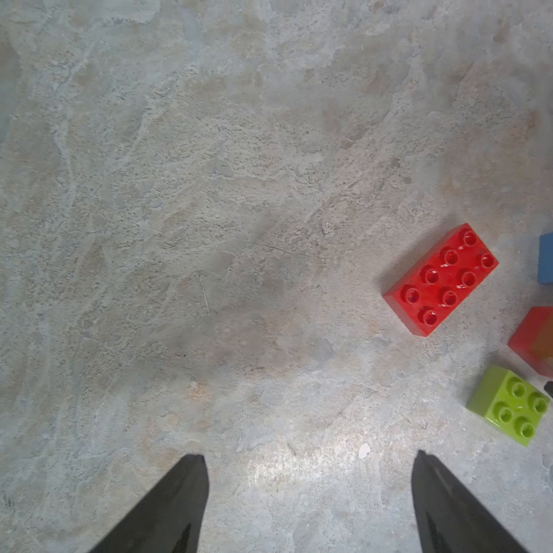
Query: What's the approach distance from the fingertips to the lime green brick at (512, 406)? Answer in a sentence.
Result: Only counting the approach direction, the lime green brick at (512, 406) is forward of the fingertip plane by 73 mm.
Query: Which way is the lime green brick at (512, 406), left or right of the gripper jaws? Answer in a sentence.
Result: To bring the tool in line with the lime green brick at (512, 406), nudge it right.
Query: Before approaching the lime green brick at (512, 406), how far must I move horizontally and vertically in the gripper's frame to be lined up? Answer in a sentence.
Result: The sideways and vertical offset from the gripper's axis to the lime green brick at (512, 406) is 120 mm to the right and 52 mm down.
